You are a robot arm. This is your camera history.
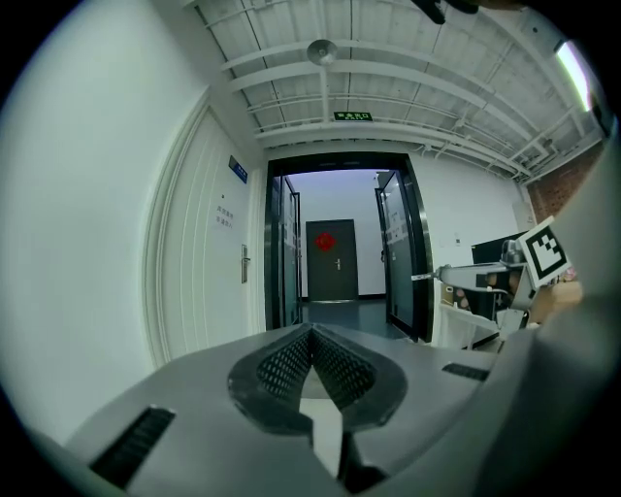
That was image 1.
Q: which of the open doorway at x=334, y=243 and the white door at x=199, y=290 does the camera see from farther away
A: open doorway
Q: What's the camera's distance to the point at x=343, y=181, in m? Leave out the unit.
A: 4.48
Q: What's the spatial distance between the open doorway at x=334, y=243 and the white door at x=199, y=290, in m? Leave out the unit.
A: 3.73
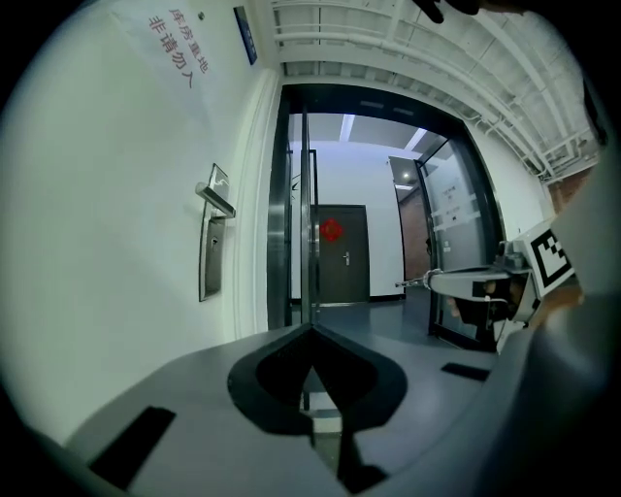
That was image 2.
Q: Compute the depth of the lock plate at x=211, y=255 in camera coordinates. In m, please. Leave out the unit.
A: 0.30
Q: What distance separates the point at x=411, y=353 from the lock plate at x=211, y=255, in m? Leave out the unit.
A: 1.81
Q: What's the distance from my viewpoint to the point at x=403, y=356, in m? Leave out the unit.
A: 1.09
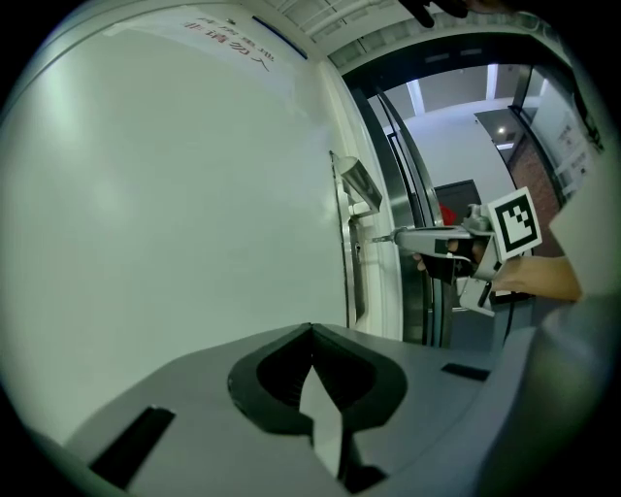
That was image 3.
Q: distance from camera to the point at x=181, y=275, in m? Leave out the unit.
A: 0.07
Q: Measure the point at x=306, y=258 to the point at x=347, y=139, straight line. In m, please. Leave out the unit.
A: 0.37
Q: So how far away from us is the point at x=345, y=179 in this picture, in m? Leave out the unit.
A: 0.15
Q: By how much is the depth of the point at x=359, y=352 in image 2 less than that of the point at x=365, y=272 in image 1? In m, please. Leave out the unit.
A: 3.84
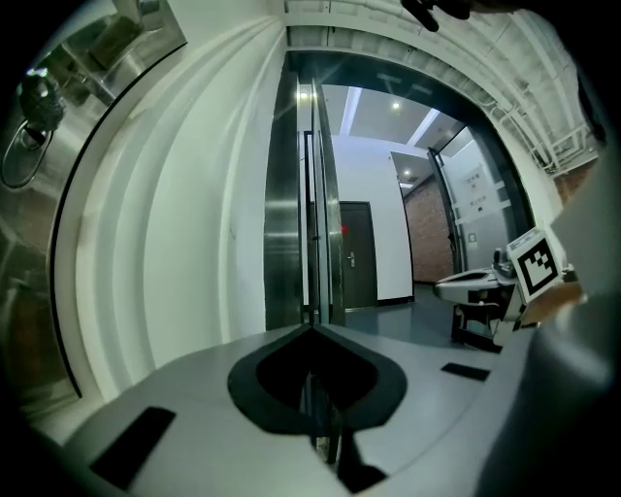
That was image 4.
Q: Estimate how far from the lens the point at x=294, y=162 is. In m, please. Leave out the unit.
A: 0.36
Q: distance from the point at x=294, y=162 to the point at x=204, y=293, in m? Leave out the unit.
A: 0.38
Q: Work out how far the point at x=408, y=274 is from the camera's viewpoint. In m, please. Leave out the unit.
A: 2.90
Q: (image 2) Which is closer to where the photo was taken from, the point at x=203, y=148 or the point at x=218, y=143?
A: point at x=203, y=148
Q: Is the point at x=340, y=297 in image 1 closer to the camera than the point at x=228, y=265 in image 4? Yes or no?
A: no
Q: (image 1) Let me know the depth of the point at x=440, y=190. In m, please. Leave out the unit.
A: 1.43
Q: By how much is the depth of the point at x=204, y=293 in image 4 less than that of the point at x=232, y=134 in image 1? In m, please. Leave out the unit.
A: 0.88
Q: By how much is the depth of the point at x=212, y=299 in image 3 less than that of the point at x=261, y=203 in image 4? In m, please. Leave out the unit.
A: 0.23
